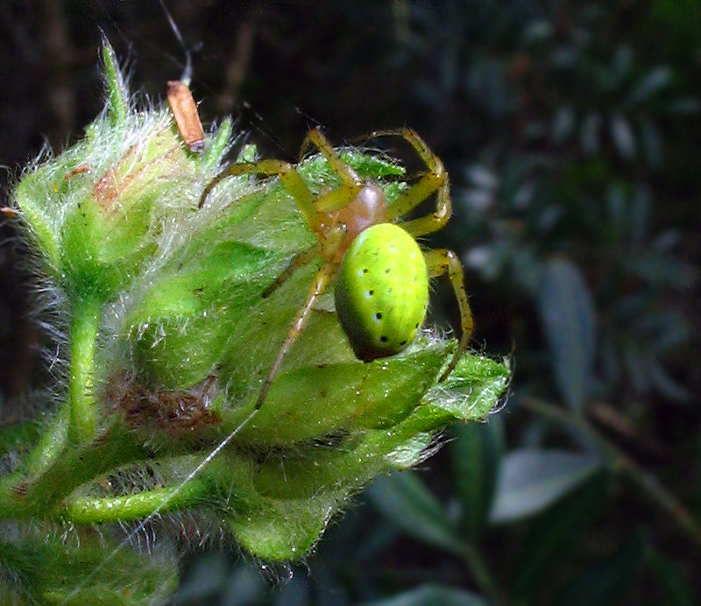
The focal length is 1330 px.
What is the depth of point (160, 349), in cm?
4.6
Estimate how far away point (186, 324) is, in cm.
4.5
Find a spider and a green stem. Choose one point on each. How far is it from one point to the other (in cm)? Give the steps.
Spider: pixel (367, 251), depth ≈ 5.2 cm
Green stem: pixel (131, 504), depth ≈ 4.4 cm
Gap in the image plane ≈ 1.2 cm
Depth gap = 5.2 − 4.4 = 0.8 cm
Total distance = √(gap in the image plane² + depth gap²) = √(1.2² + 0.8²) = 1.4 cm
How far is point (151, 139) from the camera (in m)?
0.049
